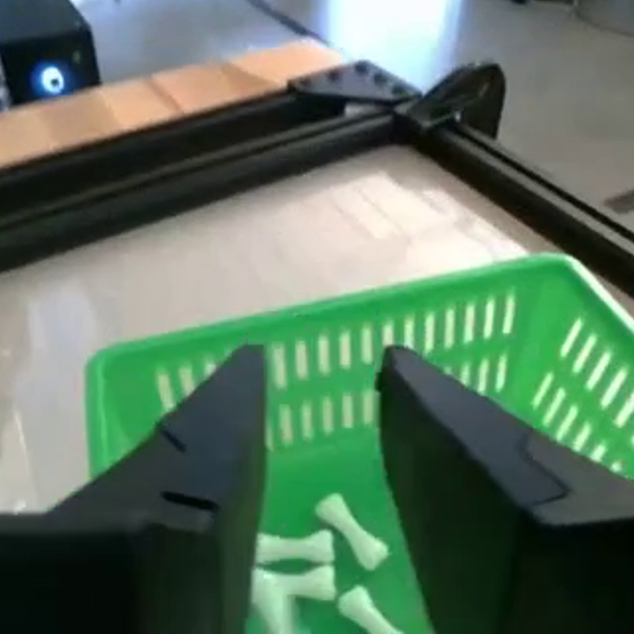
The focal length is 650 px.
You're looking through the wrist camera. How would you move to aim straight at the green basket at pixel (x=597, y=387)? (in inches) No need to be exact.
3 inches to the right, then 2 inches down
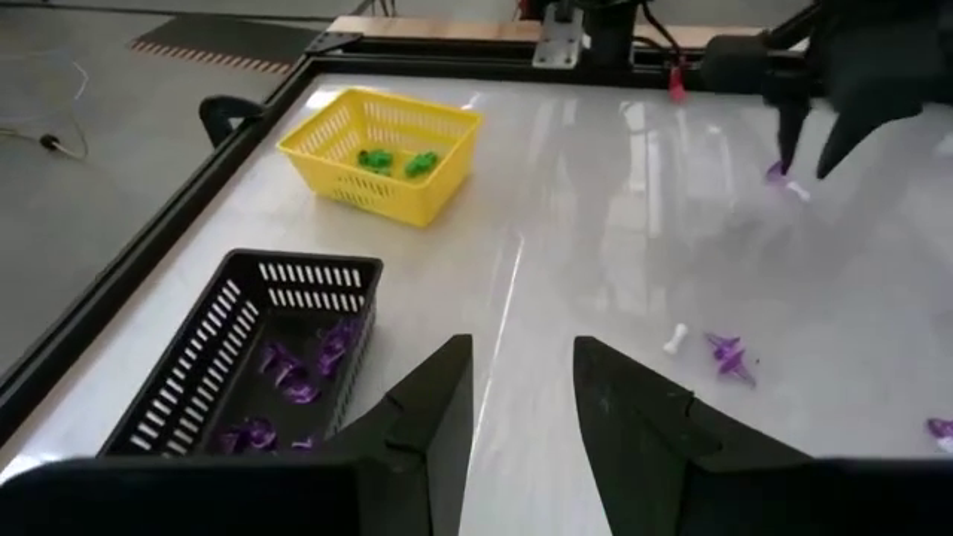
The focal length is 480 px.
You're looking through the wrist camera. How would you move to aim straight at the black basket at pixel (x=304, y=371)? (in inches) No need to be exact.
5 inches to the left, then 5 inches down
